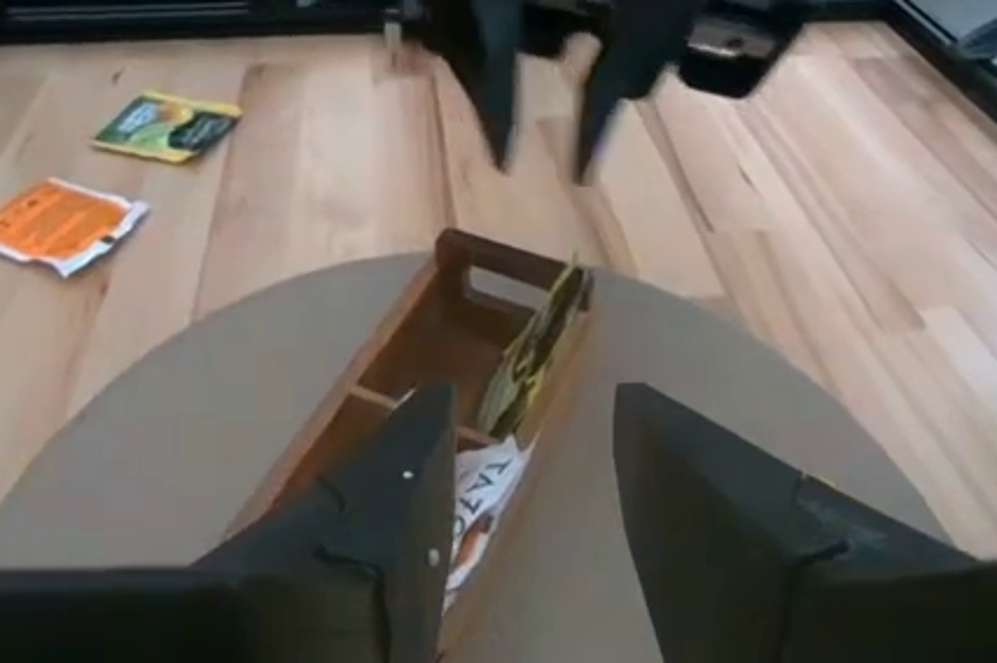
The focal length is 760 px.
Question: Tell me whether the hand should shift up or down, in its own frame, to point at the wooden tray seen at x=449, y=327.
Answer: down

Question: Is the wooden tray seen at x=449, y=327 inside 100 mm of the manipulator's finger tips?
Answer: no

